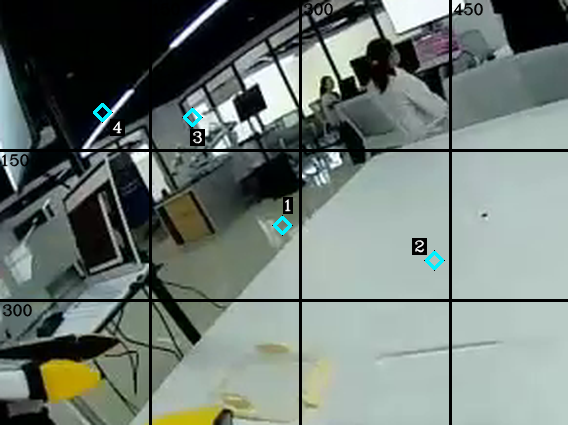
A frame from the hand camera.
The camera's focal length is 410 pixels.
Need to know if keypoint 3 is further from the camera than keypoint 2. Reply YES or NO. YES
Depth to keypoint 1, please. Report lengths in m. 4.10 meters
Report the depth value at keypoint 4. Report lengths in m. 5.77 meters
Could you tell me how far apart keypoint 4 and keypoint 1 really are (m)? 3.68 meters
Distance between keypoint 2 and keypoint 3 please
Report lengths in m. 5.67 meters
